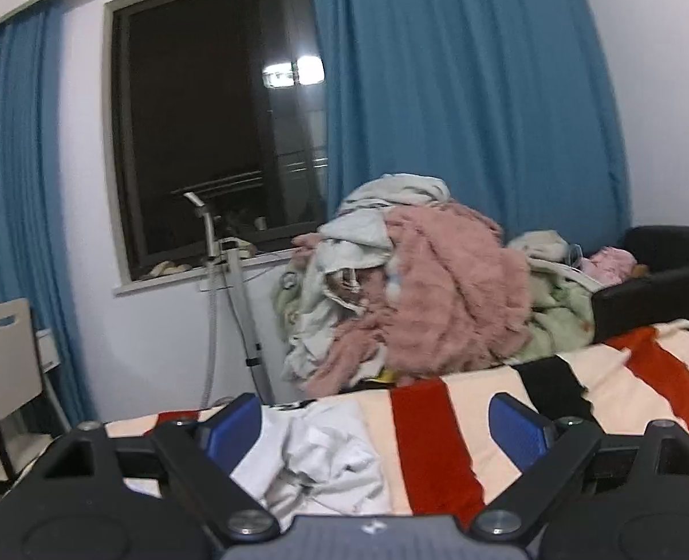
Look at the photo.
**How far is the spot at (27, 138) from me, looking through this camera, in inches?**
61 inches

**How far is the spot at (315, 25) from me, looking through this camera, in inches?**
66 inches

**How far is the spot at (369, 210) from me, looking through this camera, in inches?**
55 inches

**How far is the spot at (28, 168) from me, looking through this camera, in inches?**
61 inches

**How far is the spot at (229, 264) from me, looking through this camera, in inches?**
57 inches

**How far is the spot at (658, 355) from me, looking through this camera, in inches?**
22 inches

